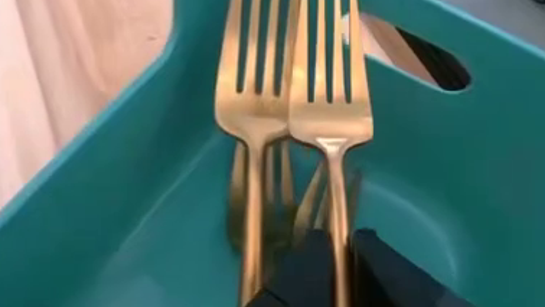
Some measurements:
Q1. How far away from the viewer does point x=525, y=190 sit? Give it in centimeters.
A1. It's 15.3 centimeters away.

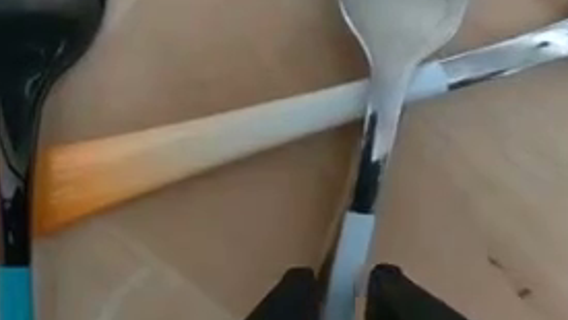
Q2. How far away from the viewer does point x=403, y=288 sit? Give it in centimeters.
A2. It's 9.6 centimeters away.

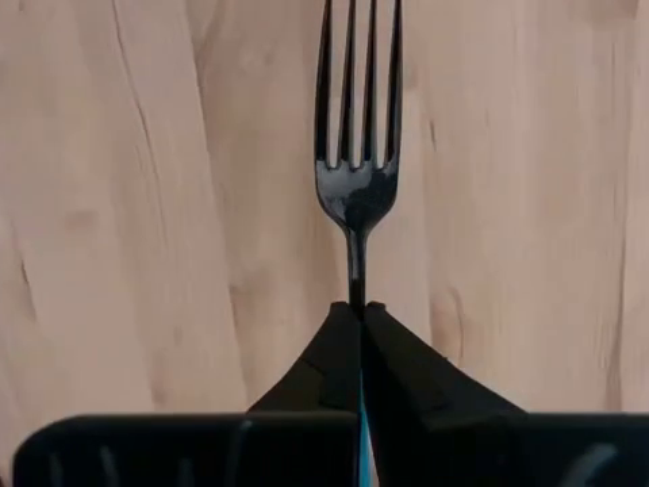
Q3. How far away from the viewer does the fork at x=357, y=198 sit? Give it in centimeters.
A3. It's 11.0 centimeters away.

